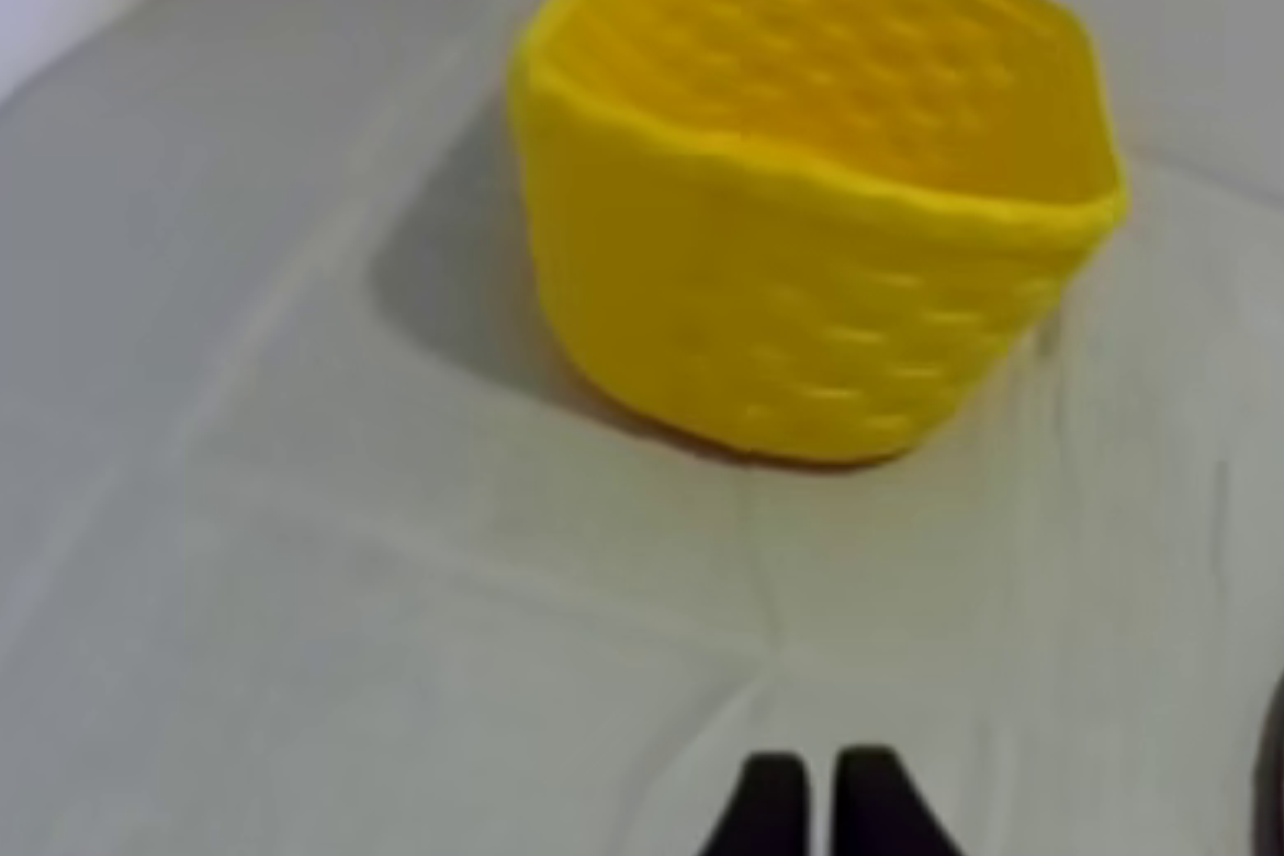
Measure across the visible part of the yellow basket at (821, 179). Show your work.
Physical size ~ 18.1 cm
Edges: (528, 202), (1124, 202)
Apparent size = 1124 - 528 = 596 px
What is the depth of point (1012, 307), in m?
0.38
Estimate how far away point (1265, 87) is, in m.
0.63
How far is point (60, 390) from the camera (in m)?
0.38
